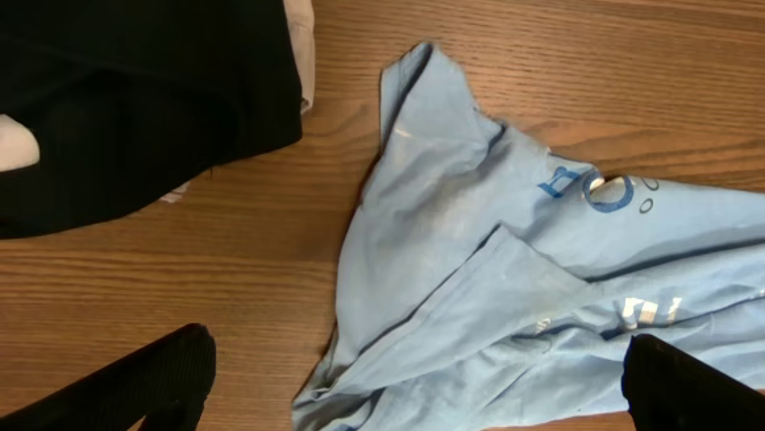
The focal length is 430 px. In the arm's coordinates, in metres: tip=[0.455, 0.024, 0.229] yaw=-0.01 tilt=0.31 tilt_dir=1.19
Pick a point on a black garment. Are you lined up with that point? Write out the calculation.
Black garment: at (150, 86)
Going straight down, the gripper lands at: (386, 193)
Gap right in the image ≈ -0.102 m
Gap up in the image ≈ 0.065 m
Image right, in the arm's axes = (cos(yaw), sin(yaw)) = (cos(-0.01), sin(-0.01)) = (1.000, -0.010)
Image up, in the arm's axes = (-sin(yaw), cos(yaw)) = (0.010, 1.000)
Move = gap right * image right + gap up * image up = -0.102 * (1.000, -0.010) + 0.065 * (0.010, 1.000) = (-0.101, 0.066) m
New position = tip + move = (0.455, 0.024) + (-0.101, 0.066) = (0.354, 0.090) m
Distance to move = sqrt((-0.101)^2 + 0.066^2) = 0.121 m
Lined up (within 0.02 m)? 0.121 >= 0.02, so no
